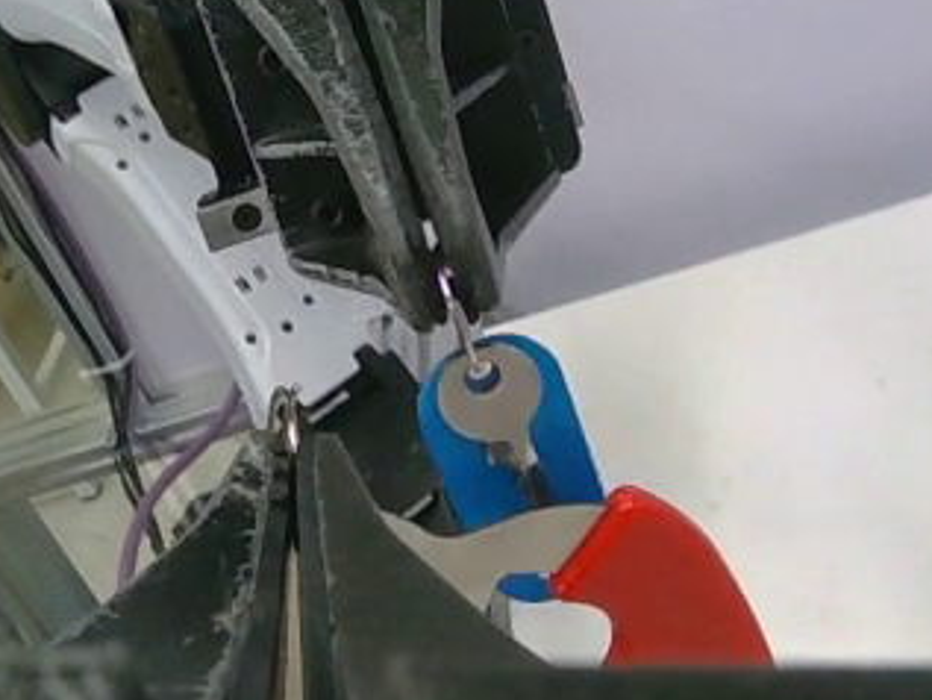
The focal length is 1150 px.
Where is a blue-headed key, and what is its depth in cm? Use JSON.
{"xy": [501, 427], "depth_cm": 16.1}
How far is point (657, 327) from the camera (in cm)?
74.1
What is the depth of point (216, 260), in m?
0.549
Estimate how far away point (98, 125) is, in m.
0.563
